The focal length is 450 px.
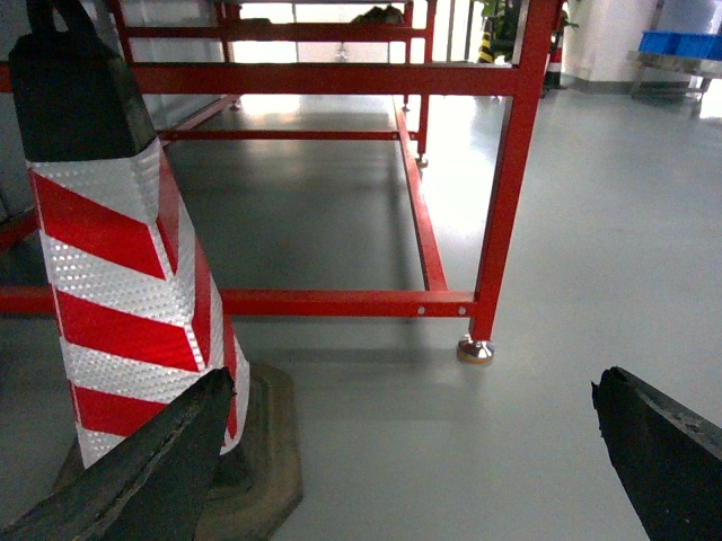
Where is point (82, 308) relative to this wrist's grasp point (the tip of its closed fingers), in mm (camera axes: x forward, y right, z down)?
(394, -323, 7)

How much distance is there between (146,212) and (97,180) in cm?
5.2

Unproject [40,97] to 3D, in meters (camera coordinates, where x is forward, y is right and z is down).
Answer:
(0.413, -0.301, -0.169)

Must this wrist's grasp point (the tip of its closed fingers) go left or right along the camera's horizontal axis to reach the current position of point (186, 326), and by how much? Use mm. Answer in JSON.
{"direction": "left", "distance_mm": 223}

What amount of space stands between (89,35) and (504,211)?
0.60 meters

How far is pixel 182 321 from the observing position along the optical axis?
52.8 cm

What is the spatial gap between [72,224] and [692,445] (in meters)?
0.53

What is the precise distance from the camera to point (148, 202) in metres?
0.47

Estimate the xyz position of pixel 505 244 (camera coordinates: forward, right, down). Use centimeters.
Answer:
(79.4, 24.1, -6.6)

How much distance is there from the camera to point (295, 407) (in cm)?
79.0

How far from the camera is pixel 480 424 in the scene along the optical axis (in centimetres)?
79.6

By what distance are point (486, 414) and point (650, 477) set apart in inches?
30.61

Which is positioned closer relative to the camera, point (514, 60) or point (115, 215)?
point (115, 215)

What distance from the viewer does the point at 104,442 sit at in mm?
571

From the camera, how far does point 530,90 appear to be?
649 millimetres

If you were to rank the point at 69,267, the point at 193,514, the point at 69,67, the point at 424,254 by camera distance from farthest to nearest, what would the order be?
1. the point at 424,254
2. the point at 69,267
3. the point at 69,67
4. the point at 193,514

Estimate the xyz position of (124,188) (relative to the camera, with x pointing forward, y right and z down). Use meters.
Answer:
(0.456, -0.247, -0.094)

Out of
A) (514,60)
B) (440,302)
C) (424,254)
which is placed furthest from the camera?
(424,254)

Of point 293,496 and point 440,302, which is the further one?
point 440,302

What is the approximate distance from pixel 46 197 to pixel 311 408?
53.6 centimetres

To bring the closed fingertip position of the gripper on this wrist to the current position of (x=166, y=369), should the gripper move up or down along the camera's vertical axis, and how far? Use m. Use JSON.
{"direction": "down", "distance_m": 0.083}

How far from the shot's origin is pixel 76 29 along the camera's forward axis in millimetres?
412

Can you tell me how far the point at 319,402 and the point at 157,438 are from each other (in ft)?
2.59

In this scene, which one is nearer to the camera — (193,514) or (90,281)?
(193,514)

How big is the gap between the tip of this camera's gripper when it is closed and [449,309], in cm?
78.2

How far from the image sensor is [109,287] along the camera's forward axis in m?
0.49

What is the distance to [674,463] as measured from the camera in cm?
7.9
